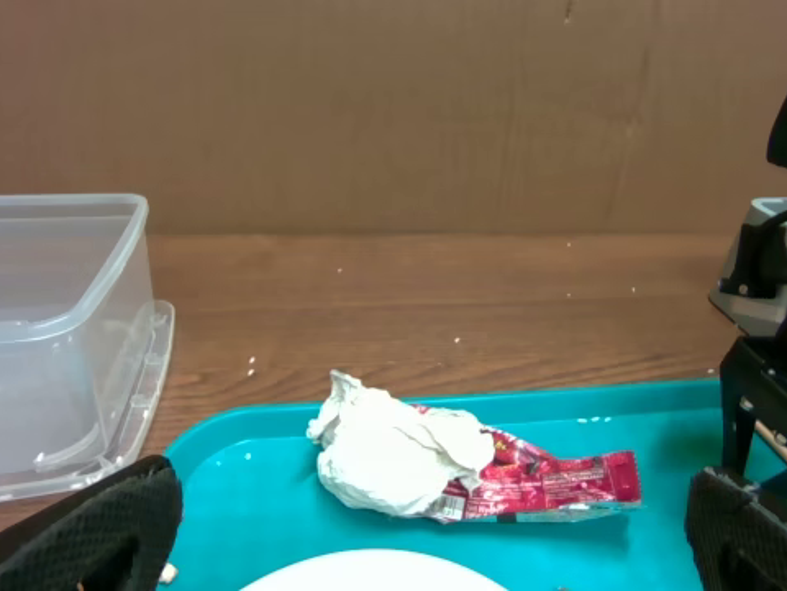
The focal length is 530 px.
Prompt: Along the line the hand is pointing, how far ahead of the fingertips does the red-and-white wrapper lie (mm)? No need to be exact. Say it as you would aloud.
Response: One hundred thirty-seven millimetres

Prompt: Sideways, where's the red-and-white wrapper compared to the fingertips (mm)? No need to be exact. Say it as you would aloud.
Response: Right by fifty-four millimetres

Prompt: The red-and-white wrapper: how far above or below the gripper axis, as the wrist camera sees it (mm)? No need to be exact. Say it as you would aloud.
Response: Down by one hundred forty millimetres

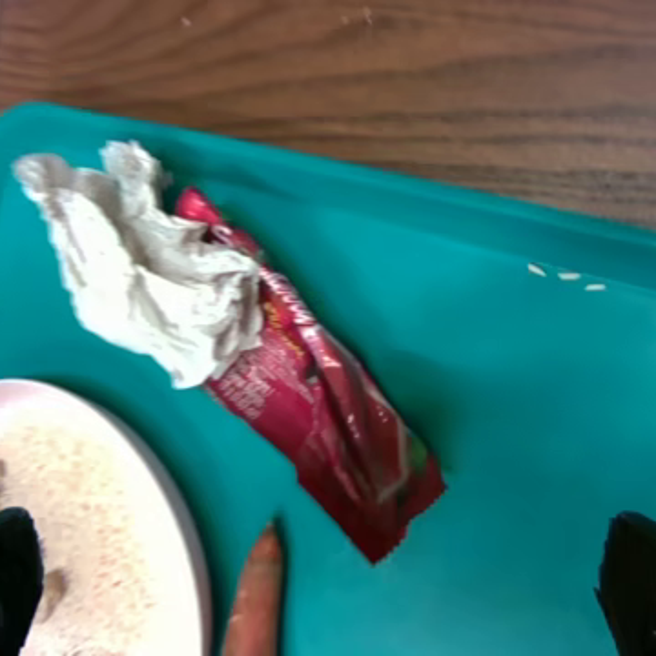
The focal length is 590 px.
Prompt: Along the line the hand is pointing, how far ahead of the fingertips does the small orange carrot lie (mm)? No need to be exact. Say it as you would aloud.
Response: Seventy-nine millimetres

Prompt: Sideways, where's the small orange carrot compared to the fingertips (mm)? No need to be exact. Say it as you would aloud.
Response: Left by twenty-four millimetres

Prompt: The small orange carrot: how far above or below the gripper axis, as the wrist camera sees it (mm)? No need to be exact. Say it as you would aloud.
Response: Down by one hundred twenty millimetres

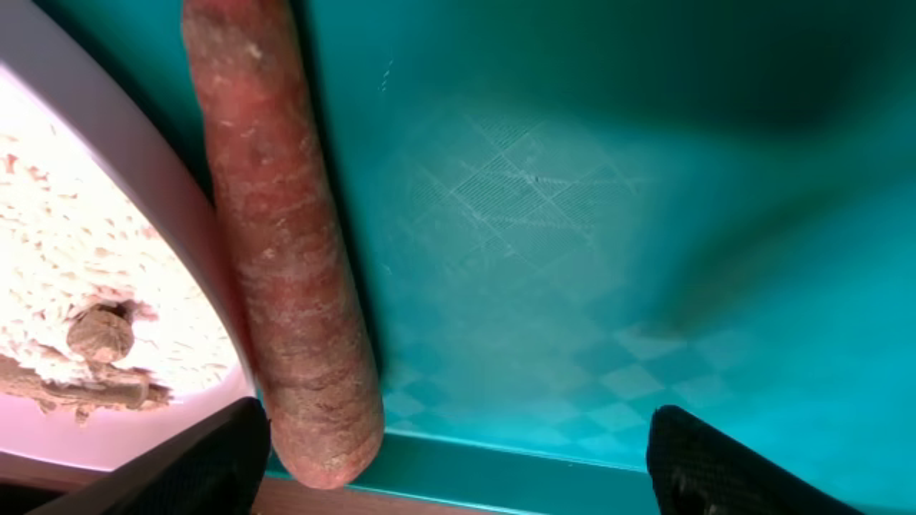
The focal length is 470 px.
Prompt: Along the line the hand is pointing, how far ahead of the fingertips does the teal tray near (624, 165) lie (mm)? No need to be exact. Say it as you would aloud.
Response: Six millimetres

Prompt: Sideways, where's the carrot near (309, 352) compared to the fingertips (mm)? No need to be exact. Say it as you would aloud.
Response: Left by thirty millimetres

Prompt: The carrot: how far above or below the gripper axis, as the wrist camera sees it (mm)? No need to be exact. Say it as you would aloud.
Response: Up by thirteen millimetres

